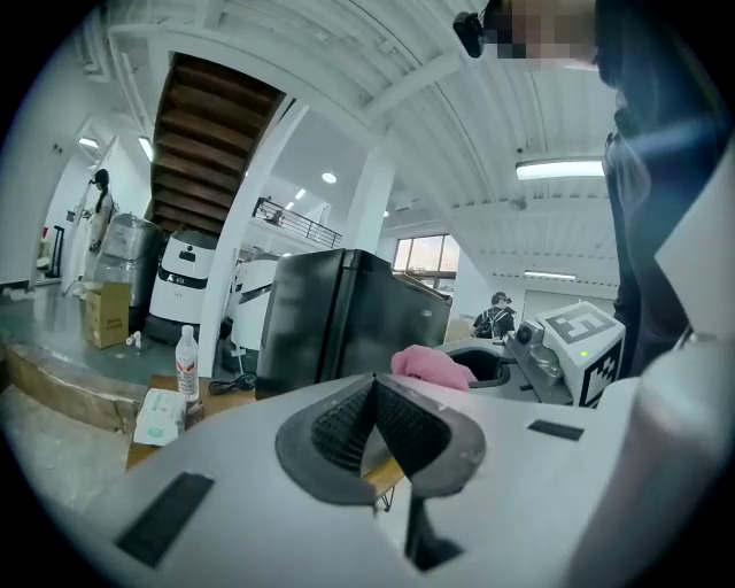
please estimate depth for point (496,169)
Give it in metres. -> Estimated at 1.525 m.
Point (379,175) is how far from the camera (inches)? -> The camera is 55.8 in from point (379,175).
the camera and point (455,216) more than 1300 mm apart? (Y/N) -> Y
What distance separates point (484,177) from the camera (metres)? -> It's roughly 1.723 m from the lens.
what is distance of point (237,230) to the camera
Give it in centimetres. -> That's 97.4 cm.
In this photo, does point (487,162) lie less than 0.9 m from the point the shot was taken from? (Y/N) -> N
